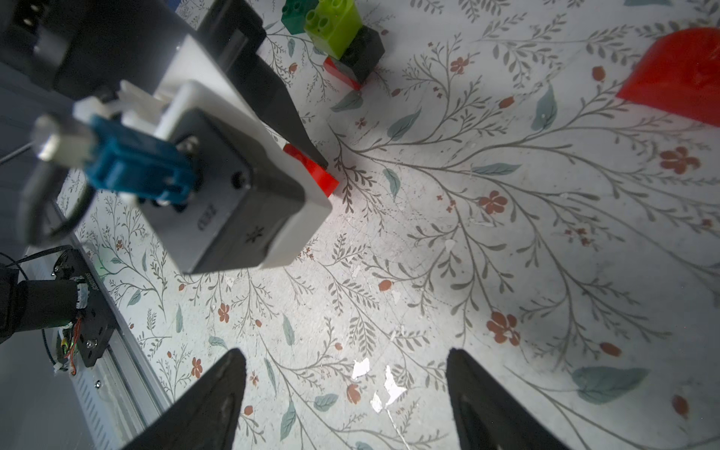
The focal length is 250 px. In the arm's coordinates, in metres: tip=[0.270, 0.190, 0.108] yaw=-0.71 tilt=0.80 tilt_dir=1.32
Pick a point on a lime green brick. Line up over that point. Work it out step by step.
Lime green brick: at (334, 23)
Spot straight below the gripper: (407, 326)
Gap right in the image ≈ -0.031 m
Gap up in the image ≈ 0.203 m
Image right, in the arm's axes = (cos(yaw), sin(yaw)) = (cos(-0.71), sin(-0.71)) = (0.758, -0.652)
Image up, in the arm's axes = (-sin(yaw), cos(yaw)) = (0.652, 0.758)
Move = gap right × image right + gap up × image up = -0.031 × (0.758, -0.652) + 0.203 × (0.652, 0.758) = (0.109, 0.174) m
Goal = tip + move = (0.270, 0.190) + (0.109, 0.174) = (0.379, 0.364) m
Length of the move = √(0.109² + 0.174²) = 0.205 m
Lined up before moving (within 0.02 m)? 0.205 ≥ 0.02, so no
